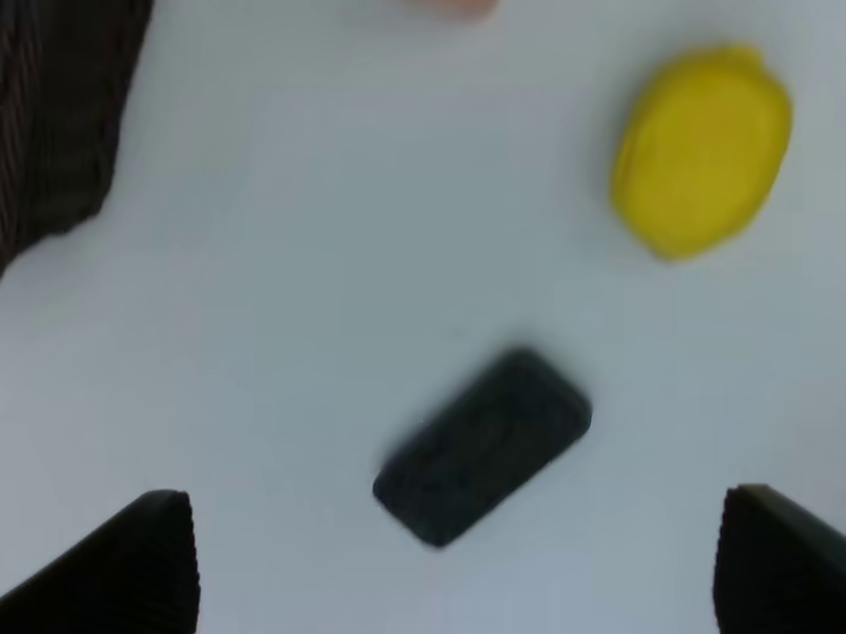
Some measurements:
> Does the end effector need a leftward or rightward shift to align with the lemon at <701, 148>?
Right
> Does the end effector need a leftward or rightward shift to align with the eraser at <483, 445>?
Right
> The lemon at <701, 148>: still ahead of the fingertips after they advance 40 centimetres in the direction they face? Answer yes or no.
No
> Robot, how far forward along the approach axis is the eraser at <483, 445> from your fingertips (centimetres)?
Around 22.3 centimetres
